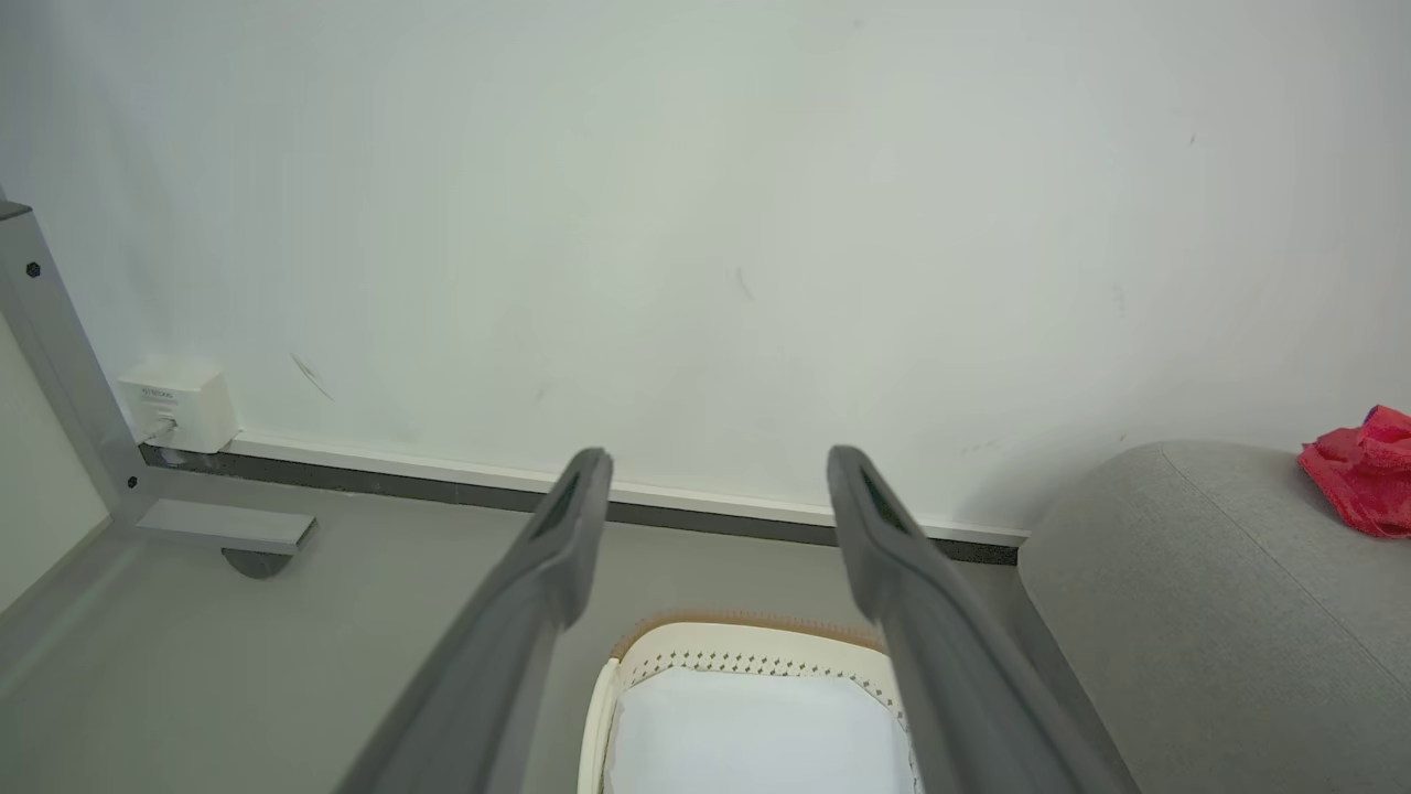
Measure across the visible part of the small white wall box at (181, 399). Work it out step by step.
Actual size ~ 12.0 cm
Edge pixels: (161, 357), (206, 453)
Size in pixels = sqrt((206 - 161)**2 + (453 - 357)**2) = 106 px
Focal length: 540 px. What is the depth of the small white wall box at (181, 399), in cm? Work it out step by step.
Depth = focal length * actual size / size in pixels = 540 * 12.0 / 106 = 61.1 cm
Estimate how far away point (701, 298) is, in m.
0.589
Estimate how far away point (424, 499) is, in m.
0.720
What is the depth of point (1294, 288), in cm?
60.3
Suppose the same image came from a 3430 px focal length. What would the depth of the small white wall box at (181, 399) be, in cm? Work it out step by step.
Depth = focal length * actual size / size in pixels = 3430 * 12.0 / 106 = 388.3 cm
